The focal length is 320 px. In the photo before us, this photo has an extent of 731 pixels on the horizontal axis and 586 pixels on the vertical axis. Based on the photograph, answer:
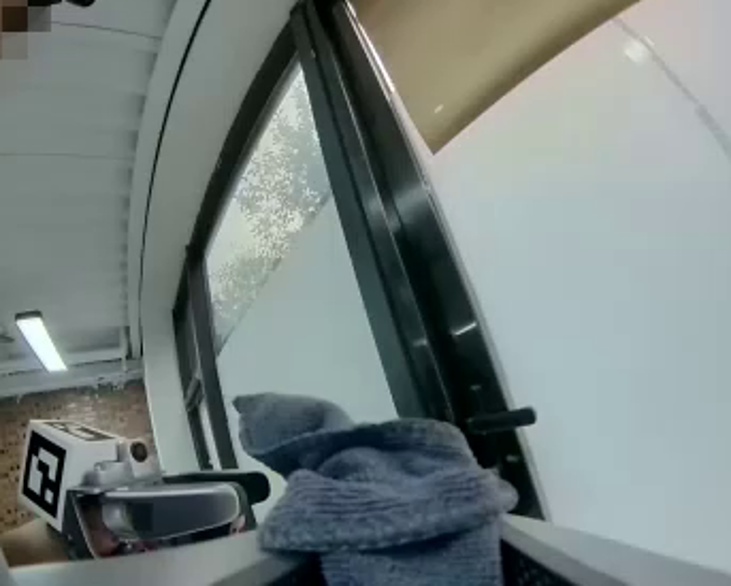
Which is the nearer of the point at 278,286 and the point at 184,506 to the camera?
the point at 184,506

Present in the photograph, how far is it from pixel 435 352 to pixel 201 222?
1873 mm

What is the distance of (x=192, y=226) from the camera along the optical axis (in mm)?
1972

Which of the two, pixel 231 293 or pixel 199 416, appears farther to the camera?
pixel 199 416

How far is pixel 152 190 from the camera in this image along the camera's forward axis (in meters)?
1.64

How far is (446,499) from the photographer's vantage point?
6.8cm

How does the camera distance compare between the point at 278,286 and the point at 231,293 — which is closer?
the point at 278,286

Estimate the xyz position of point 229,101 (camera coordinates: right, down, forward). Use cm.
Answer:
(-61.7, -85.6, 134.8)

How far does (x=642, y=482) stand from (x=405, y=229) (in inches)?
22.49

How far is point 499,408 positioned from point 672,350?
25.8 cm

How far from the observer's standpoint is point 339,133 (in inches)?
30.01

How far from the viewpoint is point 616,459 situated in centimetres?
30.1

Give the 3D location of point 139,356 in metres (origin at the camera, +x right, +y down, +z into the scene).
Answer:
(-2.458, 0.584, 3.157)

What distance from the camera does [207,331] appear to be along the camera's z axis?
6.312ft

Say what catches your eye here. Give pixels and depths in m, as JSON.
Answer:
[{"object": "cloth", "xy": [382, 548], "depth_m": 0.064}]

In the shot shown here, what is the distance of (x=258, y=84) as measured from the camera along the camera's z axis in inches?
49.67

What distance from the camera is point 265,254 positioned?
4.060ft

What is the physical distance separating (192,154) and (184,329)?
1.42 metres
